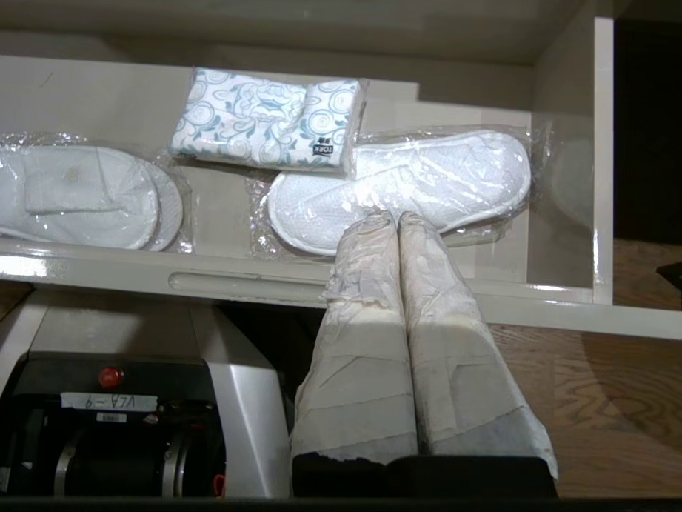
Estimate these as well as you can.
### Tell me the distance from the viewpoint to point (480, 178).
About 48.6 cm.

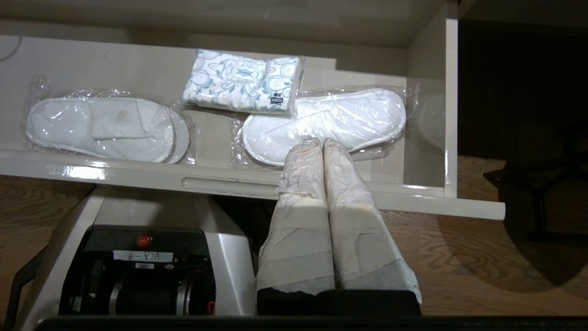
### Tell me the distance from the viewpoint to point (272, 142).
About 49.1 cm.

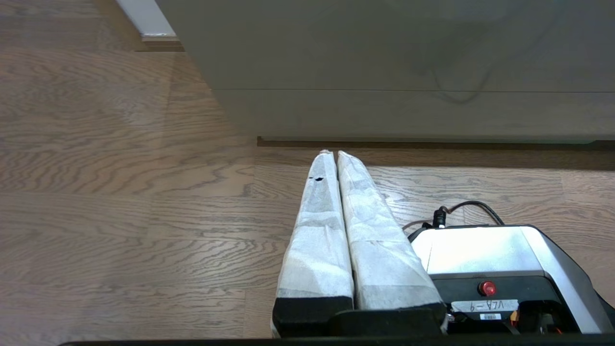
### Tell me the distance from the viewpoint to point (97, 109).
About 103.9 cm.

